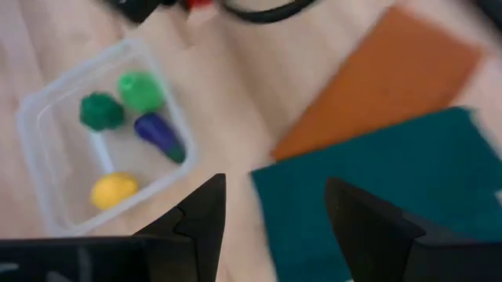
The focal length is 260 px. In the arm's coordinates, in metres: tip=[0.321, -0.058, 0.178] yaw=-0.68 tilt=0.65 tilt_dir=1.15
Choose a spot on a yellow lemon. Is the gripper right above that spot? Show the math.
Yellow lemon: pixel (115, 187)
Where the gripper would land: (288, 201)
Gap right in the picture: about -0.183 m
Gap up in the picture: about 0.015 m
Picture right, in the arm's axes = (cos(yaw), sin(yaw)) = (cos(-0.68), sin(-0.68)) = (0.778, -0.629)
Picture up, in the arm's axes = (-sin(yaw), cos(yaw)) = (0.629, 0.778)
Move = gap right * picture right + gap up * picture up = -0.183 * (0.778, -0.629) + 0.015 * (0.629, 0.778) = (-0.133, 0.127) m
Goal = tip + move = (0.321, -0.058) + (-0.133, 0.127) = (0.188, 0.069) m
Distance to move = sqrt((-0.133)^2 + 0.127^2) = 0.184 m
Lined up (within 0.02 m)? 0.184 >= 0.02, so no
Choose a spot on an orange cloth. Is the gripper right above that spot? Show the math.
Orange cloth: pixel (400, 79)
Where the gripper would land: (288, 201)
Gap right in the picture: about 0.128 m
Gap up in the picture: about 0.132 m
Picture right, in the arm's axes = (cos(yaw), sin(yaw)) = (cos(-0.68), sin(-0.68)) = (0.778, -0.629)
Picture up, in the arm's axes = (-sin(yaw), cos(yaw)) = (0.629, 0.778)
Move = gap right * picture right + gap up * picture up = 0.128 * (0.778, -0.629) + 0.132 * (0.629, 0.778) = (0.183, 0.022) m
Goal = tip + move = (0.321, -0.058) + (0.183, 0.022) = (0.504, -0.036) m
Distance to move = sqrt(0.183^2 + 0.022^2) = 0.184 m
Lined up (within 0.02 m)? 0.184 >= 0.02, so no
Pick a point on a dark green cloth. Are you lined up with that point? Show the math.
Dark green cloth: pixel (424, 163)
Where the gripper would land: (288, 201)
Gap right in the picture: about 0.136 m
Gap up in the picture: about 0.037 m
Picture right, in the arm's axes = (cos(yaw), sin(yaw)) = (cos(-0.68), sin(-0.68)) = (0.778, -0.629)
Picture up, in the arm's axes = (-sin(yaw), cos(yaw)) = (0.629, 0.778)
Move = gap right * picture right + gap up * picture up = 0.136 * (0.778, -0.629) + 0.037 * (0.629, 0.778) = (0.129, -0.057) m
Goal = tip + move = (0.321, -0.058) + (0.129, -0.057) = (0.450, -0.115) m
Distance to move = sqrt(0.129^2 + (-0.057)^2) = 0.141 m
Lined up (within 0.02 m)? 0.141 >= 0.02, so no
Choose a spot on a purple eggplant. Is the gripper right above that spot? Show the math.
Purple eggplant: pixel (154, 129)
Where the gripper would land: (288, 201)
Gap right in the picture: about -0.147 m
Gap up in the picture: about 0.080 m
Picture right, in the arm's axes = (cos(yaw), sin(yaw)) = (cos(-0.68), sin(-0.68)) = (0.778, -0.629)
Picture up, in the arm's axes = (-sin(yaw), cos(yaw)) = (0.629, 0.778)
Move = gap right * picture right + gap up * picture up = -0.147 * (0.778, -0.629) + 0.080 * (0.629, 0.778) = (-0.064, 0.155) m
Goal = tip + move = (0.321, -0.058) + (-0.064, 0.155) = (0.257, 0.097) m
Distance to move = sqrt((-0.064)^2 + 0.155^2) = 0.168 m
Lined up (within 0.02 m)? 0.168 >= 0.02, so no
